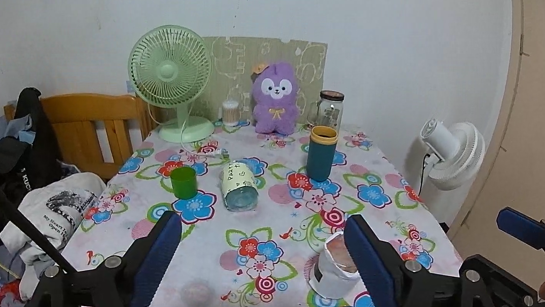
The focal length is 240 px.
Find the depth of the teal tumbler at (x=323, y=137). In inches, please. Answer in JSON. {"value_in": 18.3}
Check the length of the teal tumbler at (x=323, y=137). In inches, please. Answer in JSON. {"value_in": 4.8}
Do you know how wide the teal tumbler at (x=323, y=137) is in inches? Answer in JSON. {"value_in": 2.2}
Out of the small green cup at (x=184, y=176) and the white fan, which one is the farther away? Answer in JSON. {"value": "white fan"}
